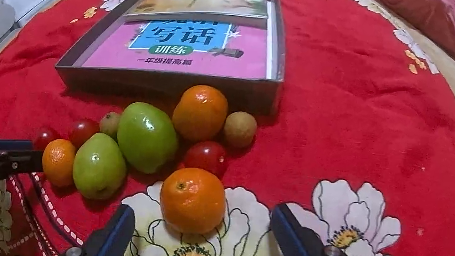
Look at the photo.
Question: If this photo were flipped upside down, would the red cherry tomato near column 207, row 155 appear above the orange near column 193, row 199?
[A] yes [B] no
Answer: [B]

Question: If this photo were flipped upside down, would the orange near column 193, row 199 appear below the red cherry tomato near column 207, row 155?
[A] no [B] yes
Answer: [A]

